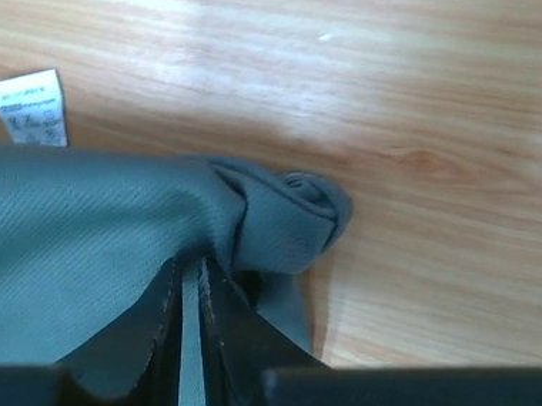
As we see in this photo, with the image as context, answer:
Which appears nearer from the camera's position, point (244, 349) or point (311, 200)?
point (244, 349)

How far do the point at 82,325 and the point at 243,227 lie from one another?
0.215 feet

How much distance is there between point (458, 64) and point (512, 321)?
0.198 feet

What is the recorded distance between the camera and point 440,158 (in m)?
0.127

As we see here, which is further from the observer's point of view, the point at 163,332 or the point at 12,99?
the point at 12,99

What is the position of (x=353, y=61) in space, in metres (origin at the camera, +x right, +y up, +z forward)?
(0.018, 0.031, 0.126)

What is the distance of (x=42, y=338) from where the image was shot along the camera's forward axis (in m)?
0.169

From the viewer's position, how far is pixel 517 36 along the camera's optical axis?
0.113 metres

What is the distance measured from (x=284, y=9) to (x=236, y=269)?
2.53 inches

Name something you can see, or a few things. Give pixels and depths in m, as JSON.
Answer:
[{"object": "white label", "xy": [27, 107], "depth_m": 0.167}]

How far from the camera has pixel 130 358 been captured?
0.270 ft

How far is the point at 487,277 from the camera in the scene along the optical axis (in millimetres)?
133

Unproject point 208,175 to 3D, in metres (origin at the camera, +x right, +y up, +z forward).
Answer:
(-0.015, 0.007, 0.135)

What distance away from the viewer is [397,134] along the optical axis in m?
0.128

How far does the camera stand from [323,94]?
0.131m

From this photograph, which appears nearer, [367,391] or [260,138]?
[367,391]

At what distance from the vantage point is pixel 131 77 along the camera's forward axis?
14.9 centimetres

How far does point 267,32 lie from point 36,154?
0.235 feet
